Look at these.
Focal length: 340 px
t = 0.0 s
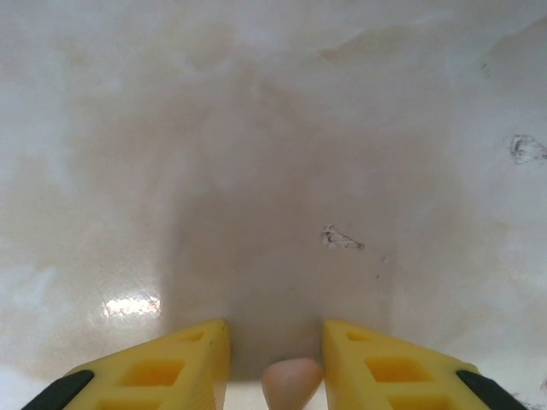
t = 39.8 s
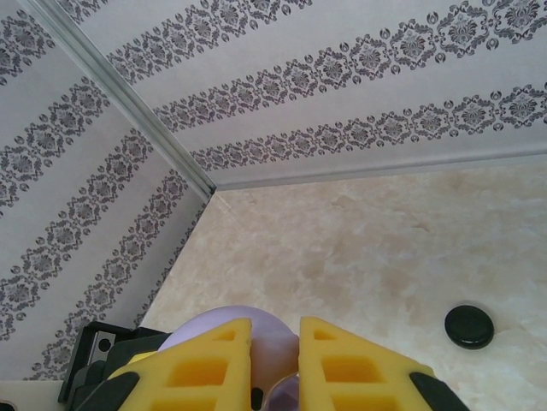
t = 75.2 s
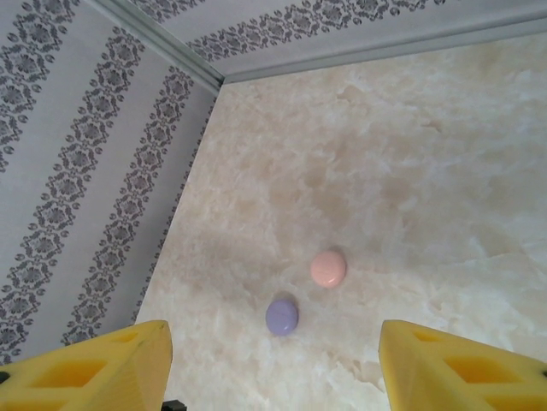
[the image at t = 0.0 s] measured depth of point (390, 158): 82 mm
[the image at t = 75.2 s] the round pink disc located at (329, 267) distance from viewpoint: 437 mm
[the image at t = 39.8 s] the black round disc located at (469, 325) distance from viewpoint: 374 mm
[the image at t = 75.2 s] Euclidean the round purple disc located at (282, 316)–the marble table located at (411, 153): 275 mm
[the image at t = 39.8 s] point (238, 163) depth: 802 mm
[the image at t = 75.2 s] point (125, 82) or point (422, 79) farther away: point (125, 82)
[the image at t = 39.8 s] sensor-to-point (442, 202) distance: 515 mm
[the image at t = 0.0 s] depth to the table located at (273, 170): 82 mm
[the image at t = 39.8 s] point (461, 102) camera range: 490 mm
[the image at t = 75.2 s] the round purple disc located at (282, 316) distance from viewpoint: 460 mm
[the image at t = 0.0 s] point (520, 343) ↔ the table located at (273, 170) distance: 85 mm
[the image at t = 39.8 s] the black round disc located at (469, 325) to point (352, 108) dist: 368 mm
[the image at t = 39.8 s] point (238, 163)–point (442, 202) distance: 460 mm
